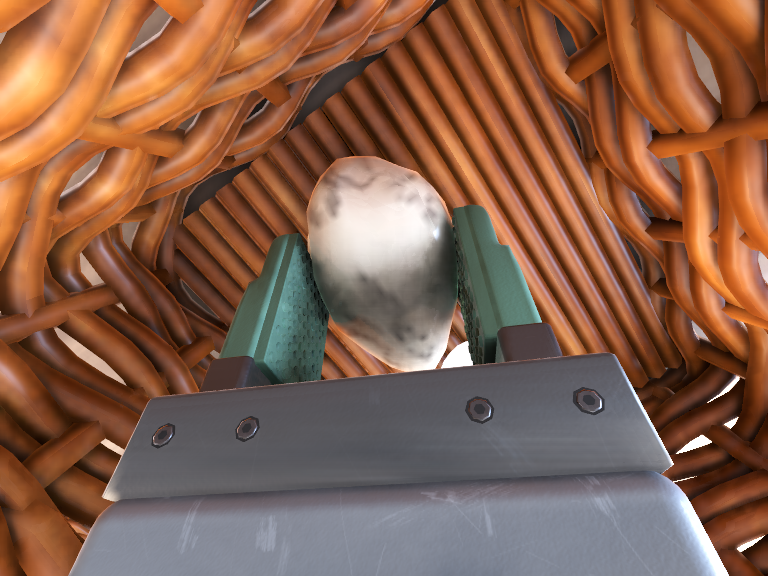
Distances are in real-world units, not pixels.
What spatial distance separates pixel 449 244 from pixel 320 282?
45 mm

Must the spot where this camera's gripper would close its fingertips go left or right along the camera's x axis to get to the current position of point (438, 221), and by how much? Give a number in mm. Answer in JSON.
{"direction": "right", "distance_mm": 17}

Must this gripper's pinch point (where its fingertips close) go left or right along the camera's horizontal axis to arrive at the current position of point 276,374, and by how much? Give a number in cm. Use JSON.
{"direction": "left", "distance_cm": 2.8}

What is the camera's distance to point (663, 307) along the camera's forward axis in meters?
0.20

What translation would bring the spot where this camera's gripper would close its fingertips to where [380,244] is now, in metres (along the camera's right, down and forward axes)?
(-0.001, -0.003, -0.022)

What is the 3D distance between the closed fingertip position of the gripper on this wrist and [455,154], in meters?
0.07

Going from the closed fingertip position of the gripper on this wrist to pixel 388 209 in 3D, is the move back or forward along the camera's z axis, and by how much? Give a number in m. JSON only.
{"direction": "back", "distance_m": 0.022}

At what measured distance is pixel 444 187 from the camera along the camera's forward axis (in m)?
0.17

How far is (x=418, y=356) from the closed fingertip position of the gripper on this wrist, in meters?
0.04

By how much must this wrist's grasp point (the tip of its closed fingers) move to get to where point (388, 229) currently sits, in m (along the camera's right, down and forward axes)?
(0.001, -0.008, -0.022)

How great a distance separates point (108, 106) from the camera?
3.73 inches

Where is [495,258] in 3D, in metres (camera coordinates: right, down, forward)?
(0.030, -0.008, 0.093)

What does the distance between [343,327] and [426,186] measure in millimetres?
58

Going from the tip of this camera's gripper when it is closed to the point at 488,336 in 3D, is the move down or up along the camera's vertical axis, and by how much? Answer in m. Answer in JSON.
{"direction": "down", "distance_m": 0.021}

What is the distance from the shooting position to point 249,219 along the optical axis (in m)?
0.17

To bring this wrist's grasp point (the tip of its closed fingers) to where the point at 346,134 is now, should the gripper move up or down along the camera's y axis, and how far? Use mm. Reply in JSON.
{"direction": "up", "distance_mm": 62}

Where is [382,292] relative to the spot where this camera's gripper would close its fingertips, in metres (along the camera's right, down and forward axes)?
(-0.001, 0.012, -0.018)

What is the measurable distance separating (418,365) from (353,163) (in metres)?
0.08

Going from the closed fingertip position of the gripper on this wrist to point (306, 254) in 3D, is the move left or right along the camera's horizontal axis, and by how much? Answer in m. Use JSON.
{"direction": "left", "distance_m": 0.028}

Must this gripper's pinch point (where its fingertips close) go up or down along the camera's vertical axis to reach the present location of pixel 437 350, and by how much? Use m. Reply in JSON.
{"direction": "down", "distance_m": 0.034}
